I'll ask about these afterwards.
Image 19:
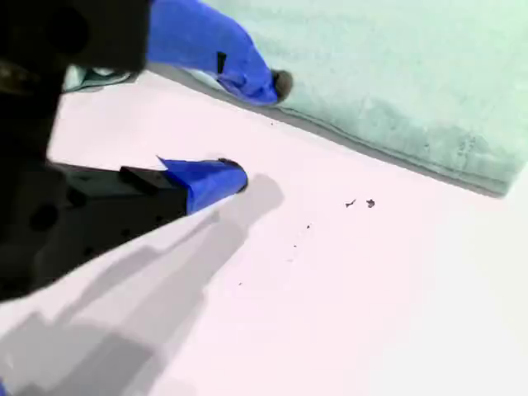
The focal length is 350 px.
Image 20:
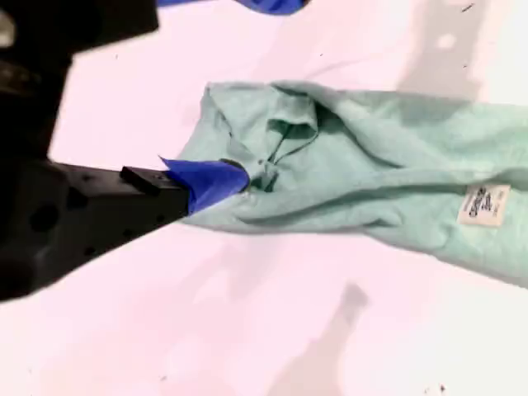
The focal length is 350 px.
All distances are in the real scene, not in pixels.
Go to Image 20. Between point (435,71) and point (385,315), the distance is 6.3 inches.
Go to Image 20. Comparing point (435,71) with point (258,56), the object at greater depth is point (258,56).
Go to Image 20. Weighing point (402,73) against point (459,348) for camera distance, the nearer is point (459,348).
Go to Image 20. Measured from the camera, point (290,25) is 11.8 inches away.
